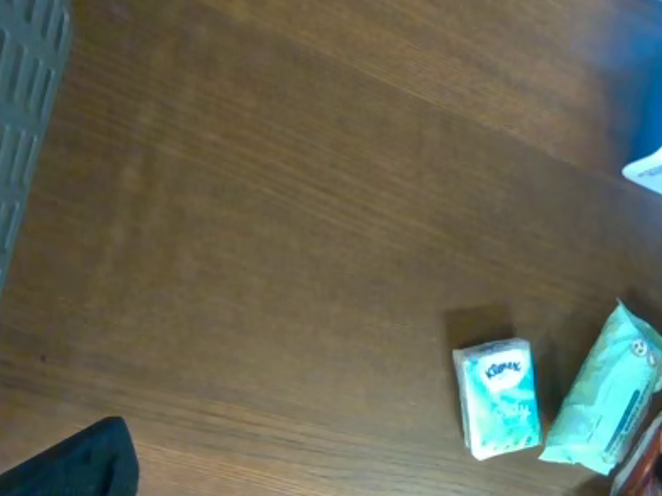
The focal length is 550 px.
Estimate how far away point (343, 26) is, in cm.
37.6
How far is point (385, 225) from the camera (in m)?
0.389
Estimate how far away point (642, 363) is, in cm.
40.1
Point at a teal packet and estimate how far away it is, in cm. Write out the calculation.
Location: (632, 365)
Endpoints: (563, 461), (655, 333)
Span in the image = √((655 − 563)² + (461 − 333)²) = 158 px
Real span ≈ 11.9 cm
Depth = focal length × real span ÷ span in the image = 550 × 11.9 ÷ 158 = 41.4 cm
